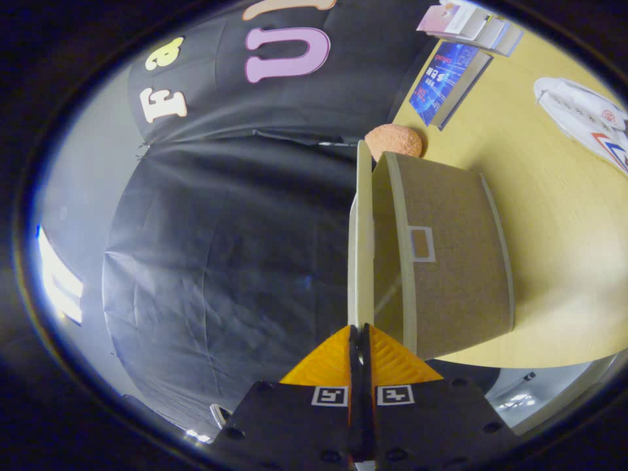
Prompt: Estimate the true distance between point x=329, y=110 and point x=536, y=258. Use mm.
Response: Estimated: 829 millimetres.

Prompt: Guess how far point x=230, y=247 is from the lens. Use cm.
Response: Roughly 67.5 centimetres from the viewpoint.

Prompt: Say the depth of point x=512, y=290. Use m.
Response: Around 0.172 metres.

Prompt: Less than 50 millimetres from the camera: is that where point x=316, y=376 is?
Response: No

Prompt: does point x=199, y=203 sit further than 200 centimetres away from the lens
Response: No

